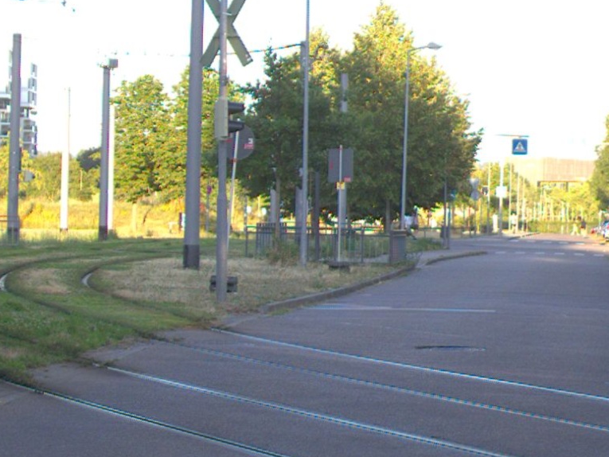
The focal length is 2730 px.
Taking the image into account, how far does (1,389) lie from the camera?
21532 mm

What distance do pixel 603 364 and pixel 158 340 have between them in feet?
16.0

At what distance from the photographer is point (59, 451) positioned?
1665 cm

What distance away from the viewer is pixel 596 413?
20638 millimetres

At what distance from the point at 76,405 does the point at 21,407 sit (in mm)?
432

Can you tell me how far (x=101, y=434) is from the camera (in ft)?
58.9

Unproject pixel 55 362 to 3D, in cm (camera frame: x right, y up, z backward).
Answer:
(-228, -122, -2497)

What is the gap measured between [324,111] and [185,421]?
45.9 m

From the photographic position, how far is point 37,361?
24.1 m

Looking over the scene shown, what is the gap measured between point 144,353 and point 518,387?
4571mm

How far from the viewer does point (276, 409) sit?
800 inches

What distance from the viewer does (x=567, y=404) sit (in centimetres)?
2159

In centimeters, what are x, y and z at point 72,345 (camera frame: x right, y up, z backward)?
(-230, -115, -2701)

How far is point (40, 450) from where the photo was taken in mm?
16690

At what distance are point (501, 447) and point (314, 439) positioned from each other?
1219 millimetres

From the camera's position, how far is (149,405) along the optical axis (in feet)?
67.4

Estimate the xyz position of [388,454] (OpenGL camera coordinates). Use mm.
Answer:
(522, -1381, -16789)
